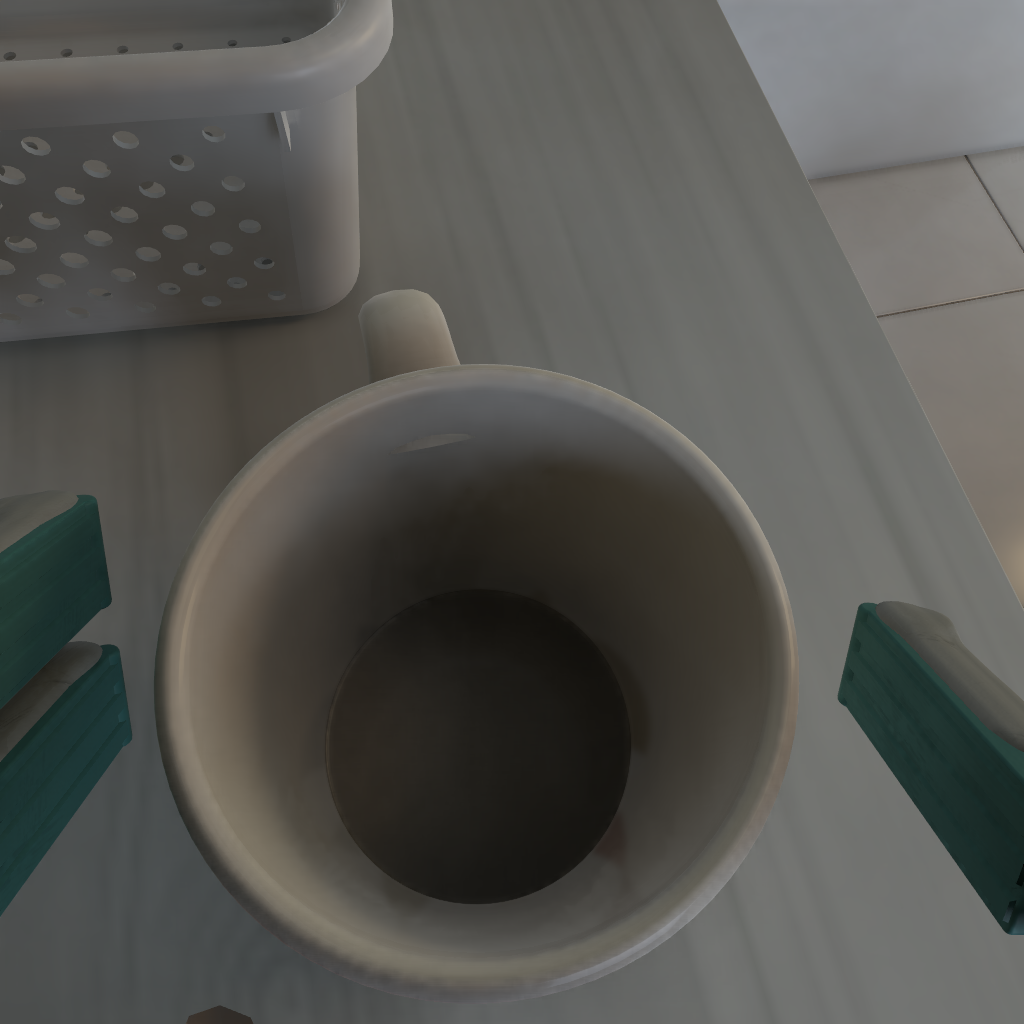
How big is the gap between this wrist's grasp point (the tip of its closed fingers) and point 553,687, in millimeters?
60

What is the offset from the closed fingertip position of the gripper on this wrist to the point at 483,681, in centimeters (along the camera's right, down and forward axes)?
(-0.2, 1.9, 5.5)

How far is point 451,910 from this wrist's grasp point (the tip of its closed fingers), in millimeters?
55

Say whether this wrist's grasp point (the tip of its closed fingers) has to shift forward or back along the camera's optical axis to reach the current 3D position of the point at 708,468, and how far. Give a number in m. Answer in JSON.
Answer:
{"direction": "back", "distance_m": 0.021}

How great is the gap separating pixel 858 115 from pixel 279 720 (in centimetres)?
132.4

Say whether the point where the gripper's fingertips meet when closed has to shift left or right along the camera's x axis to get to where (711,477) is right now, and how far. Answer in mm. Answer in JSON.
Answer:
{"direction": "right", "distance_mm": 31}

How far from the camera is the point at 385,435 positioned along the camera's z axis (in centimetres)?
12.1

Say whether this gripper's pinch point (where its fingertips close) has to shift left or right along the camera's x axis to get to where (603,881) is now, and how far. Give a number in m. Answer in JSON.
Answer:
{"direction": "right", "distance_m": 0.019}

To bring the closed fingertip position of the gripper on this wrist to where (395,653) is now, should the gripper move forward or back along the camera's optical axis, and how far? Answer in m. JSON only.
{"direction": "forward", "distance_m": 0.057}

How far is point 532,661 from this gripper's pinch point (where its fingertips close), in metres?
0.060

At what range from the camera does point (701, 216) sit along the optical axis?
25.5 centimetres

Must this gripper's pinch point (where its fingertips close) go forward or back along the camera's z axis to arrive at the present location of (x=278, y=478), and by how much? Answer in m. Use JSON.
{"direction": "back", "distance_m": 0.020}

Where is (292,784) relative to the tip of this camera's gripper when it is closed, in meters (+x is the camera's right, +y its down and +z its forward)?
(-0.034, 0.026, 0.008)

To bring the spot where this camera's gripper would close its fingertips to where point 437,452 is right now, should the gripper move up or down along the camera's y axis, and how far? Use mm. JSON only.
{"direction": "up", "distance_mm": 30}

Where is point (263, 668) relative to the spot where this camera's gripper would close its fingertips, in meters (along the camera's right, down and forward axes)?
(-0.036, 0.005, -0.001)

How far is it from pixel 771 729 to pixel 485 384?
59mm

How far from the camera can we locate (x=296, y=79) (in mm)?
147

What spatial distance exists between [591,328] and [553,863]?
144 mm

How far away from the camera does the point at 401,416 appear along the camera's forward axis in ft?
0.388

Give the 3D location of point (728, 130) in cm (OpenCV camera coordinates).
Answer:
(7.2, -12.7, 27.0)
